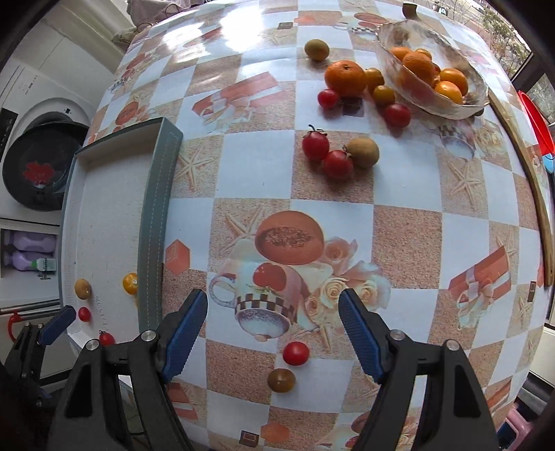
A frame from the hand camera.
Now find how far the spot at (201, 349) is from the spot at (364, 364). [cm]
15.6 cm.
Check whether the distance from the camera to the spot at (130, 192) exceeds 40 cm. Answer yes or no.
No.
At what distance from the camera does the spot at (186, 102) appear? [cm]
19.7 cm.
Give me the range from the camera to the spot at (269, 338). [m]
0.161 m.
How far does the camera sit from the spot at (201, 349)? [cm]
17.3 cm.
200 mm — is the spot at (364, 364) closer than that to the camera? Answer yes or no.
Yes.
